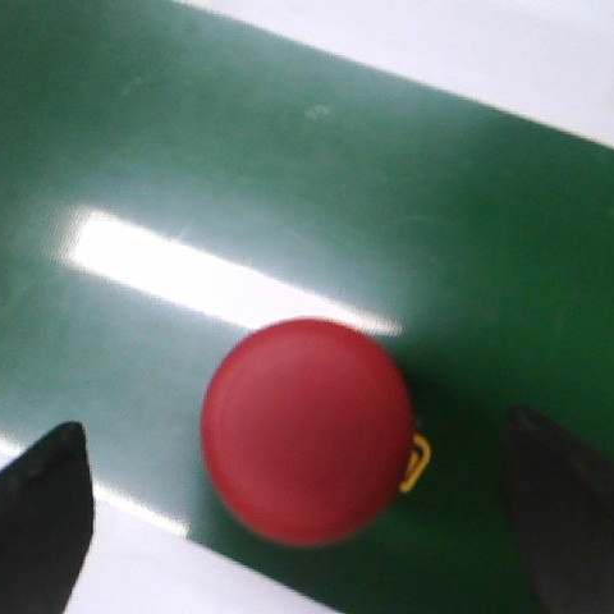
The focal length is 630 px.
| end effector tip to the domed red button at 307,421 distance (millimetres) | 8 |
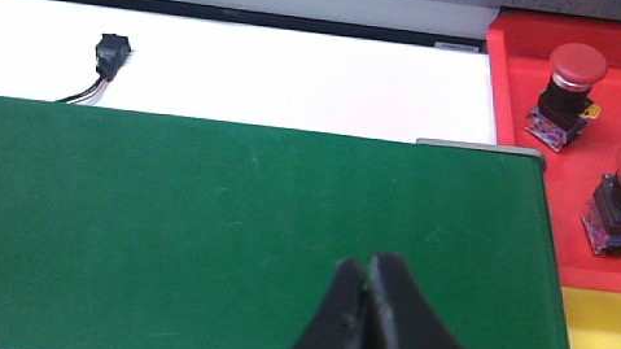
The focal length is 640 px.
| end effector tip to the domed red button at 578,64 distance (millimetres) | 350 |
